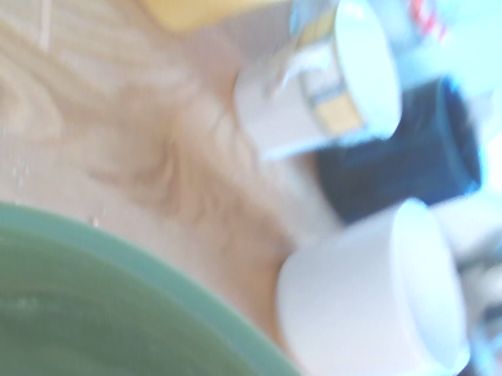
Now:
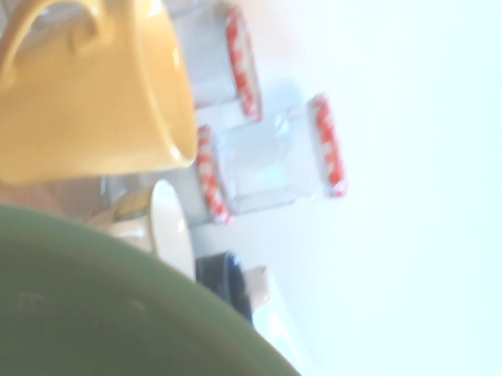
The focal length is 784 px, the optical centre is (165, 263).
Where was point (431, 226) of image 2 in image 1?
out of view
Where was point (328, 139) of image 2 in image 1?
out of view
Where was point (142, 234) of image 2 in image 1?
[329, 61]
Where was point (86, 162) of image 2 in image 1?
out of view
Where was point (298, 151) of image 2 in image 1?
out of view
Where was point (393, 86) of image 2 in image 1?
out of view
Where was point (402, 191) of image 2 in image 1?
out of view
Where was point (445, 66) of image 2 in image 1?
out of view
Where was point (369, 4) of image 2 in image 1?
out of view
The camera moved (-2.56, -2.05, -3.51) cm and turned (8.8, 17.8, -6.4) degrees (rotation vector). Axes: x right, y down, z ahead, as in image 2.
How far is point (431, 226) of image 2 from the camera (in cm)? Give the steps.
In image 1: out of view, so can't triangulate
Depth ≈ 83.8 cm
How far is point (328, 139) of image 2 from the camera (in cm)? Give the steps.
In image 1: out of view, so can't triangulate
Depth ≈ 68.9 cm
